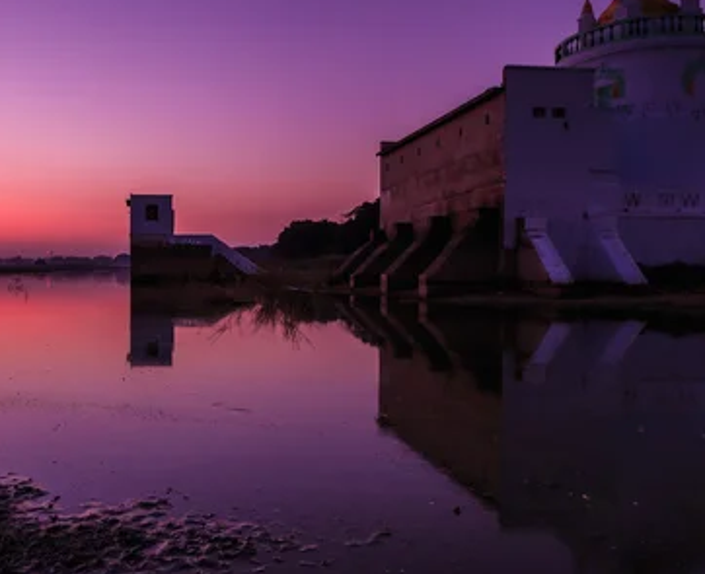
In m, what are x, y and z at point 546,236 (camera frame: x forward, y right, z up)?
(25.48, 7.05, 1.84)

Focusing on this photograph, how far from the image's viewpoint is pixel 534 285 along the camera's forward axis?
24.5 metres

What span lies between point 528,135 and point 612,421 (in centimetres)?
2027

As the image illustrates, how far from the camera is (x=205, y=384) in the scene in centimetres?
1034

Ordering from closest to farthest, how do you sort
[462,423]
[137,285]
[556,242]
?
1. [462,423]
2. [556,242]
3. [137,285]

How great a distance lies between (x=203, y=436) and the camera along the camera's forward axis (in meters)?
7.34

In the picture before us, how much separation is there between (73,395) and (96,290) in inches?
1332

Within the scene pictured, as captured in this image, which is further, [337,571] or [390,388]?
[390,388]

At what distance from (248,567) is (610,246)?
75.2 ft

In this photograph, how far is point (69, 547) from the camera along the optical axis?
4.48 m

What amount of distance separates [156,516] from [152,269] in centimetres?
3910

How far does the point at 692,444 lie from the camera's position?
6653mm

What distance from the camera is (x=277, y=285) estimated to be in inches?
1424

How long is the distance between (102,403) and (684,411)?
7.02m

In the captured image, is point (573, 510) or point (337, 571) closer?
point (337, 571)

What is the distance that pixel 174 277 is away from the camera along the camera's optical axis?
42.5 metres

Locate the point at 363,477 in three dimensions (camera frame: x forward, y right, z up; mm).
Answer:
(5831, 94, -1551)

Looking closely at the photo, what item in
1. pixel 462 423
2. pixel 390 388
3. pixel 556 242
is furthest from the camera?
pixel 556 242

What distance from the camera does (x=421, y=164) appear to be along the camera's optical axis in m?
35.8

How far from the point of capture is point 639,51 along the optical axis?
30.9m

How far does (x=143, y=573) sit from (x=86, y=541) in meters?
0.66

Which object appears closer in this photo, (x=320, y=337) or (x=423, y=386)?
(x=423, y=386)

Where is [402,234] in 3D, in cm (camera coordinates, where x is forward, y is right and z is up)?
(3515, 249, 261)
